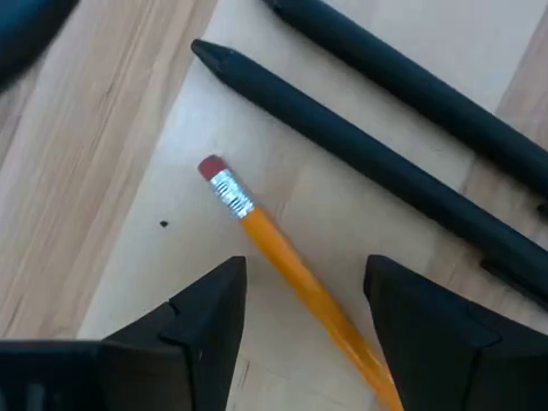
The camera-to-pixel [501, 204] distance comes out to 9.6 centimeters.
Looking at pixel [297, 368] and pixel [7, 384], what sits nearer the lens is pixel [7, 384].
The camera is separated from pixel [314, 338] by 10.2 centimeters.
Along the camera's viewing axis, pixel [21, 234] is 10.9 centimeters out.
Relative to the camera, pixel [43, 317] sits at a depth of 11.0 centimeters.
